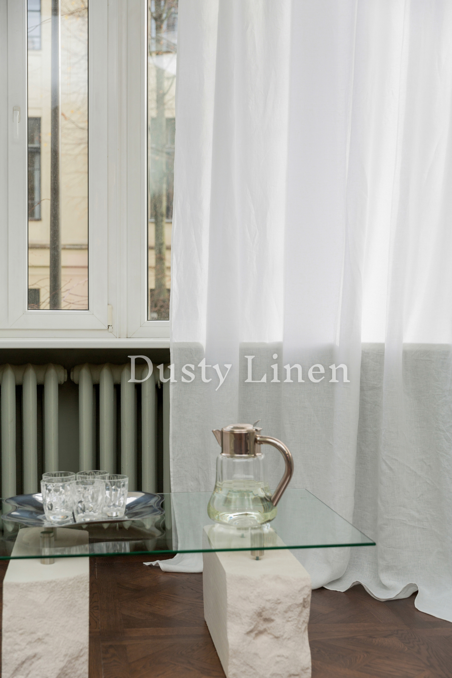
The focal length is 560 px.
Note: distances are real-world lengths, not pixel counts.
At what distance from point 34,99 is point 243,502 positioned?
1.58m

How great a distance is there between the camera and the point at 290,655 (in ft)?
3.68

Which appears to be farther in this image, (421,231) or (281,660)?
(421,231)

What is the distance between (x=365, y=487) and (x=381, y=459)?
0.12 m

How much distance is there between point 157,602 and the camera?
62.4 inches

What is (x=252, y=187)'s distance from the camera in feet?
5.67

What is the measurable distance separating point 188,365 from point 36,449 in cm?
65

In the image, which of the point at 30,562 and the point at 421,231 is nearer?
the point at 30,562

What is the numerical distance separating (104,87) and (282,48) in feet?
2.08

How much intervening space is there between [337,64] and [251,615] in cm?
154

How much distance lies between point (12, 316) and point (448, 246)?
4.80 feet

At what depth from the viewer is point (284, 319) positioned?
5.74ft

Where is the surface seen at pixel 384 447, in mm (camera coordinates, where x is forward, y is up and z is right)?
(1739, -338, 493)

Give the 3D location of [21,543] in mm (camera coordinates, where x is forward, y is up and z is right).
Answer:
(1093, -399, -398)

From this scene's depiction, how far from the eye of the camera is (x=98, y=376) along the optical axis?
1.99 m

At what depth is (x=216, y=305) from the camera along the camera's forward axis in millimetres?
1737

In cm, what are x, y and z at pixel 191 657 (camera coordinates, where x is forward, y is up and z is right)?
(131, -74, -8)

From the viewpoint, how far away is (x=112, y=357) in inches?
80.9

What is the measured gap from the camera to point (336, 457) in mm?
1708

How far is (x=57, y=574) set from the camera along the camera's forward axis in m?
1.07
